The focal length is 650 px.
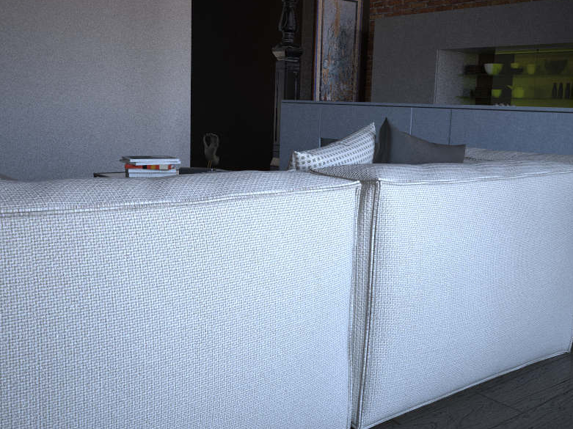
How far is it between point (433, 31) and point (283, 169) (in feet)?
8.85

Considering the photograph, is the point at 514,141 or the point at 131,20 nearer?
the point at 514,141

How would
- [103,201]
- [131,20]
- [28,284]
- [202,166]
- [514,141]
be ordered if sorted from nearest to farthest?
[28,284] → [103,201] → [514,141] → [131,20] → [202,166]

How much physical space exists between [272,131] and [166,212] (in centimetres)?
727

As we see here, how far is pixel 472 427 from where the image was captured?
66.9 inches

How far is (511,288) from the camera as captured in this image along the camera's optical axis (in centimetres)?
188

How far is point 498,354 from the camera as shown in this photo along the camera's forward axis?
1920mm

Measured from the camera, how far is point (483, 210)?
5.91 ft

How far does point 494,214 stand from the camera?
6.00ft

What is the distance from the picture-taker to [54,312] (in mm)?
1080

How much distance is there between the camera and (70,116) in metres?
6.26

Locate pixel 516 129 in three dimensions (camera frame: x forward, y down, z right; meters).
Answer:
(3.50, -0.46, 1.25)

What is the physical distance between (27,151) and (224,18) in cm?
401

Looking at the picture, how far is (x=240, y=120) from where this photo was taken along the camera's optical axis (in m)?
8.98

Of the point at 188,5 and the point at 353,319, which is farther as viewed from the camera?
the point at 188,5

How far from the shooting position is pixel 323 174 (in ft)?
5.56

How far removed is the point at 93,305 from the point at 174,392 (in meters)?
0.24

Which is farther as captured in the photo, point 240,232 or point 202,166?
point 202,166

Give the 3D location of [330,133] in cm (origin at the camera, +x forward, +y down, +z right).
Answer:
(470, -58, 32)

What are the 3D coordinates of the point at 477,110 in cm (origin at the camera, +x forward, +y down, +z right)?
(369, -60, 109)

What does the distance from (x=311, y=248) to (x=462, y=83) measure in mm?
6109

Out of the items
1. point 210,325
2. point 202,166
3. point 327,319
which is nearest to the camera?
point 210,325

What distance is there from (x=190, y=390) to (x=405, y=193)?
28.3 inches
